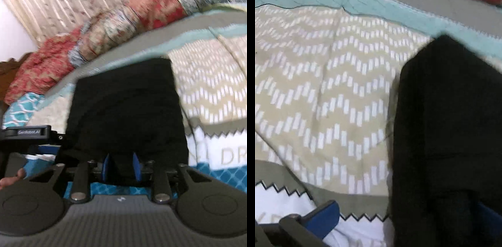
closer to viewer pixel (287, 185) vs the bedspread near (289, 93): pixel (287, 185)
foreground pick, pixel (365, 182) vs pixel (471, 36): pixel (365, 182)
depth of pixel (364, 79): 221 millimeters
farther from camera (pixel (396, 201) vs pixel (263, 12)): pixel (263, 12)
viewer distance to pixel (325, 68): 214 millimeters
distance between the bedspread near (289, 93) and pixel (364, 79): 78 millimeters
